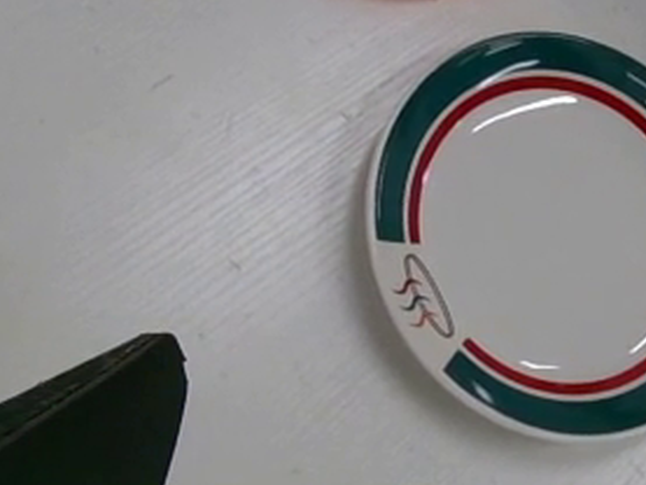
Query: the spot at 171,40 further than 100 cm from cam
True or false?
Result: false
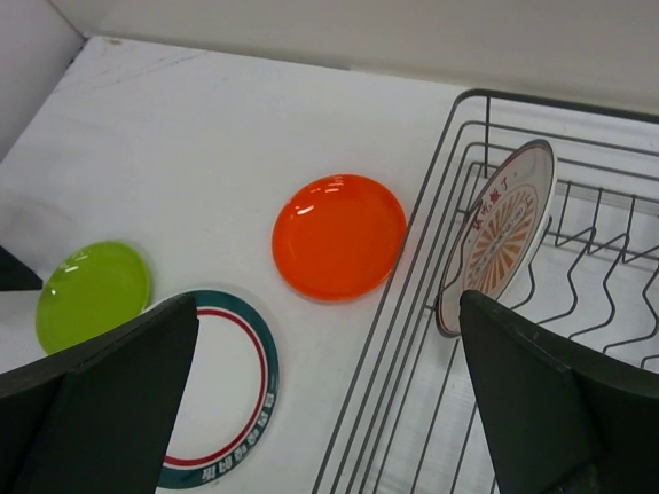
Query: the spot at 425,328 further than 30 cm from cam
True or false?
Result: true
